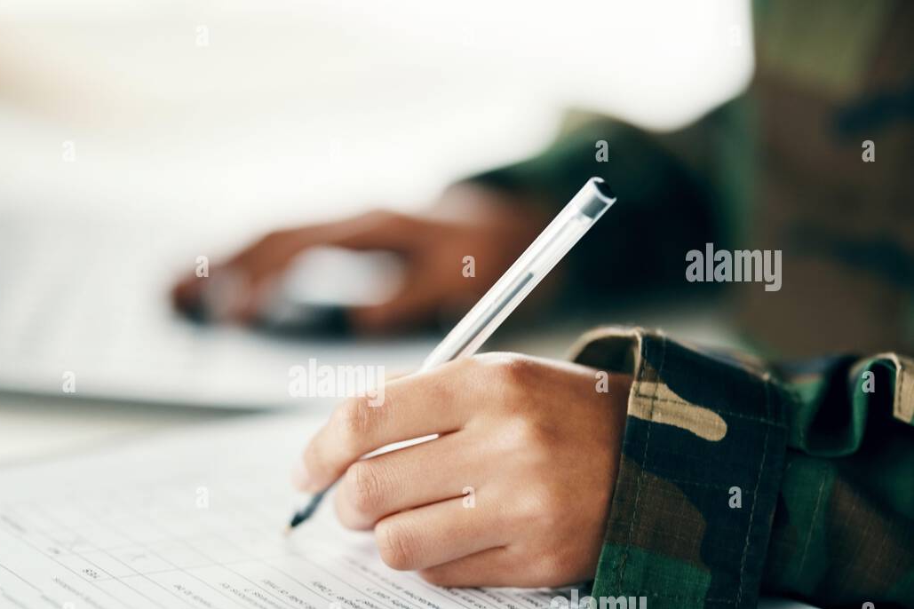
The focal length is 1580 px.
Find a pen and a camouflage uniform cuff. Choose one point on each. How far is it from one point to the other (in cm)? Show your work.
Pen: at (506, 295), depth: about 48.4 cm
Camouflage uniform cuff: at (689, 485), depth: about 48.0 cm
Gap in the image plane: about 8.0 cm
Depth gap = 48.4 - 48.0 = 0.4 cm
Distance = sqrt(gap in the image plane^2 + depth gap^2) = sqrt(8.0^2 + 0.4^2) = 8.0 cm
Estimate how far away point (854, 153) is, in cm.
69.3
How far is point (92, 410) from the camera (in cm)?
63.8
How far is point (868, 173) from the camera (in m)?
0.691
